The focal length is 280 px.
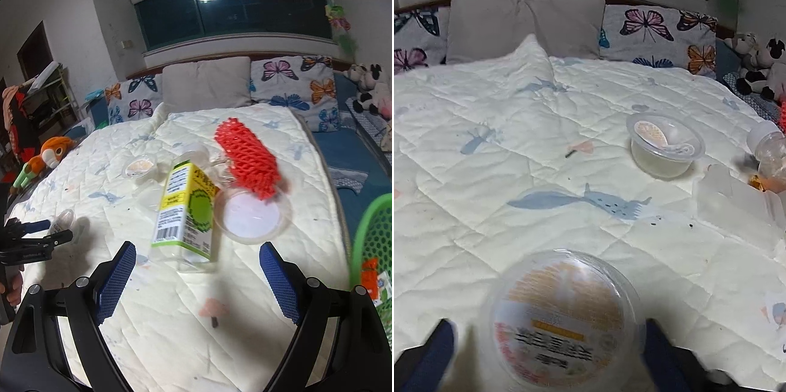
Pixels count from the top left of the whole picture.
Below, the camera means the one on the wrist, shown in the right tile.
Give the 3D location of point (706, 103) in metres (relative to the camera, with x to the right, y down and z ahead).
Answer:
(0.189, -0.153, 0.404)

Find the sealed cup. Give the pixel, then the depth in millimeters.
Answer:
(561, 326), 103 millimeters

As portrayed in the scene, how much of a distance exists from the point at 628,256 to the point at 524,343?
0.092 m

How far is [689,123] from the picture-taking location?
0.325 metres

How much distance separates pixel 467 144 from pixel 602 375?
0.219m

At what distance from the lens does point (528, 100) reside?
11.21 inches

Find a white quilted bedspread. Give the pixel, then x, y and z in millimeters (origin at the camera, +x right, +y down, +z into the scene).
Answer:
(436, 194), at (-113, -4, 187)

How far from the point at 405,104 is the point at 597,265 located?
335 millimetres

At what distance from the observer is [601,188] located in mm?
209

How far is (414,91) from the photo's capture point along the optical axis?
1.063ft

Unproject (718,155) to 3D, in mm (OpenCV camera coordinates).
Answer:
(141, -49, 282)

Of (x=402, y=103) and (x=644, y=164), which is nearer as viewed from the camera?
(x=644, y=164)

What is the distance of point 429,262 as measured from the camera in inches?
5.77

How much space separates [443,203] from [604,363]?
15.5 centimetres

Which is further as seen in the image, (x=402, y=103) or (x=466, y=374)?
(x=402, y=103)

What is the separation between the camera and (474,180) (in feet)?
0.660

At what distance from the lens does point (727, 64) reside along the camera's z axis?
117.8cm

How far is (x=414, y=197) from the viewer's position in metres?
0.183

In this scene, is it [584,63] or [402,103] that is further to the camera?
[584,63]
